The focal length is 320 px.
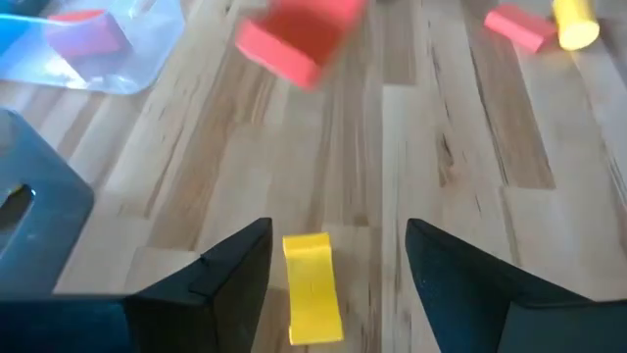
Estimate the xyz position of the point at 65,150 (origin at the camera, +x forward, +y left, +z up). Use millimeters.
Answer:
(279, 223, 26)

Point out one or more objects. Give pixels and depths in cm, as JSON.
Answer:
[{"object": "yellow arch", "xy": [313, 287], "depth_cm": 20.5}]

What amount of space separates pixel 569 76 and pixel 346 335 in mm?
313

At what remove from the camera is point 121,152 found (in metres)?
0.276

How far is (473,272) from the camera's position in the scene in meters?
0.071

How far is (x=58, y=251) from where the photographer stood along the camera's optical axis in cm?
21.9

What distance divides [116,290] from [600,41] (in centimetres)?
49.1

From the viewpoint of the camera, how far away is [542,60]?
312 millimetres

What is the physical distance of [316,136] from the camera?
0.277 meters

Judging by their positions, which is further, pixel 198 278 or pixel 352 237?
pixel 352 237

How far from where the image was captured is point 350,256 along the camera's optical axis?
0.223m

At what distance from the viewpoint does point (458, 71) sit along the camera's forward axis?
0.309 metres

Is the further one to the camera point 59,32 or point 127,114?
point 127,114

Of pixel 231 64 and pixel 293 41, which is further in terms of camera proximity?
pixel 231 64

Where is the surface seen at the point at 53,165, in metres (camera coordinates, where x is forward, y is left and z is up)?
(0.209, 0.175, 0.009)

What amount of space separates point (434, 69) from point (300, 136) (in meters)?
0.153

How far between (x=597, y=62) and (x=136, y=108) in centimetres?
44.9

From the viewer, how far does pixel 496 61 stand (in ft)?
1.030
